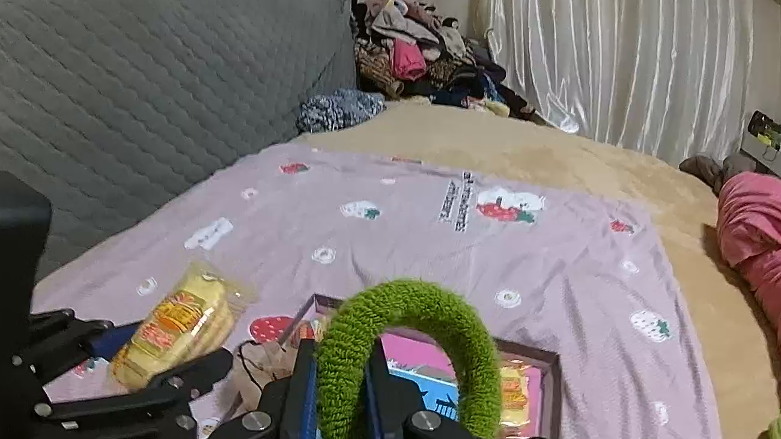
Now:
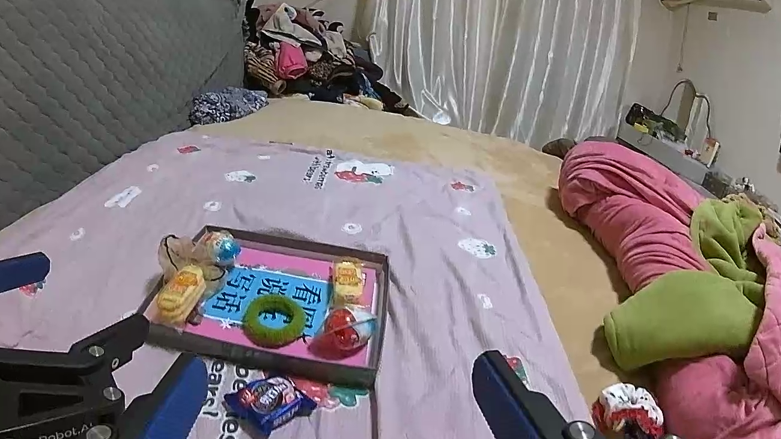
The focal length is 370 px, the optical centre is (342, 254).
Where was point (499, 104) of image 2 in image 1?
[626, 110]
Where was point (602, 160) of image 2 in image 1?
[768, 203]
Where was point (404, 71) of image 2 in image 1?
[527, 72]
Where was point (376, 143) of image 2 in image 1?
[514, 161]
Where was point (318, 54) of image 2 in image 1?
[436, 52]
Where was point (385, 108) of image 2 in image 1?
[512, 114]
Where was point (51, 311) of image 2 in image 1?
hidden
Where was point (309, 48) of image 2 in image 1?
[425, 46]
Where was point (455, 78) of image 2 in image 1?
[580, 81]
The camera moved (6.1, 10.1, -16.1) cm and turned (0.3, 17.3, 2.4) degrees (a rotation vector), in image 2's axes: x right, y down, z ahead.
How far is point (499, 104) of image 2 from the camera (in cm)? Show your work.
In image 1: (626, 110)
Lens distortion: too large to triangulate
Depth ≈ 238.3 cm
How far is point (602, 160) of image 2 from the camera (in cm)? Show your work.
In image 1: (768, 203)
Lens distortion: too large to triangulate
Depth ≈ 73.9 cm
